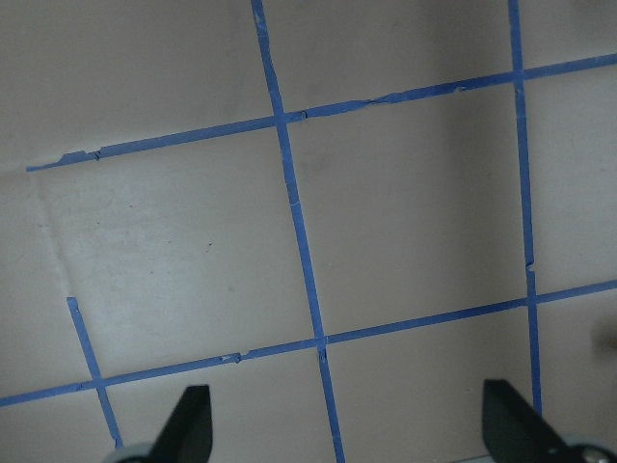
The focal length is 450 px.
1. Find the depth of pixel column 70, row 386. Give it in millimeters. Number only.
488
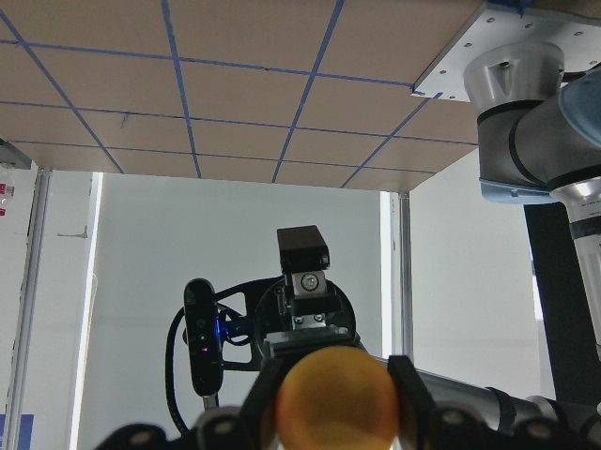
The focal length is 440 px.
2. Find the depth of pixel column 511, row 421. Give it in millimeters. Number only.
583
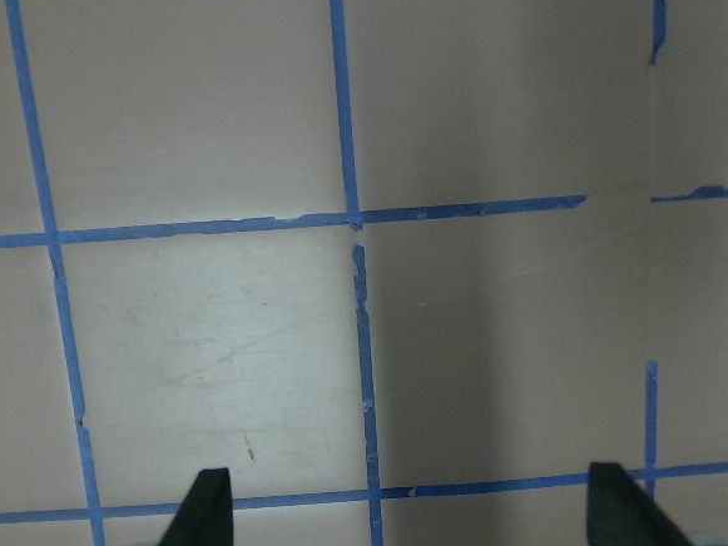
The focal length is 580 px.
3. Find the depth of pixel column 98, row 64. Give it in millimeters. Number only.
436
